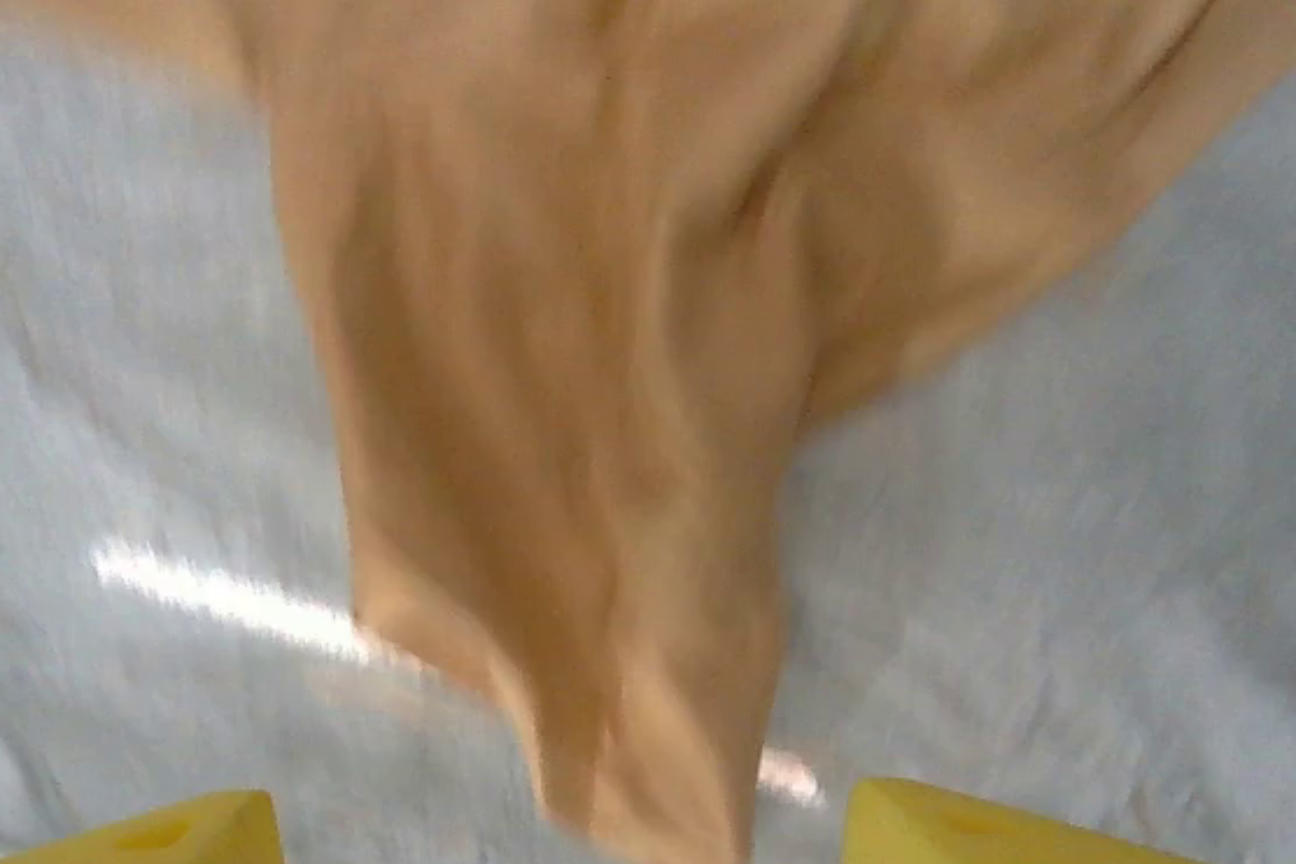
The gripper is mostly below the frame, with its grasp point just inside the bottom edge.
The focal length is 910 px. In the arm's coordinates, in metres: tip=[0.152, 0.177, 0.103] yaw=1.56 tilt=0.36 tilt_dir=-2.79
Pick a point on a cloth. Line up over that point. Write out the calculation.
Cloth: pixel (635, 199)
Going straight down, the gripper lands at: (617, 617)
Error right in the image ≈ 0.005 m
Error up in the image ≈ 0.079 m
Image right, in the arm's axes = (cos(yaw), sin(yaw)) = (cos(1.56), sin(1.56)) = (0.011, 1.000)
Image up, in the arm's axes = (-sin(yaw), cos(yaw)) = (-1.000, 0.011)
Move = error right × image right + error up × image up = 0.005 × (0.011, 1.000) + 0.079 × (-1.000, 0.011) = (-0.079, 0.006) m
New position = tip + move = (0.152, 0.177) + (-0.079, 0.006) = (0.073, 0.183) m
Length of the move = √((-0.079)² + 0.006²) = 0.079 m
Lined up before moving (within 0.02 m)? 0.079 ≥ 0.02, so no
